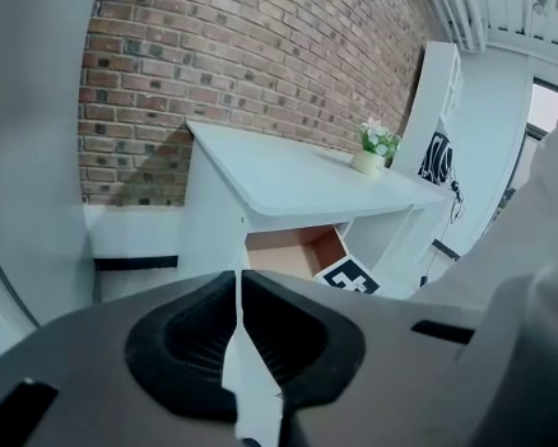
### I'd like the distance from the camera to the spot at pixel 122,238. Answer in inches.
26.4 inches

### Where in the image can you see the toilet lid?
not visible

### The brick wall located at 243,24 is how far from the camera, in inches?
18.3 inches

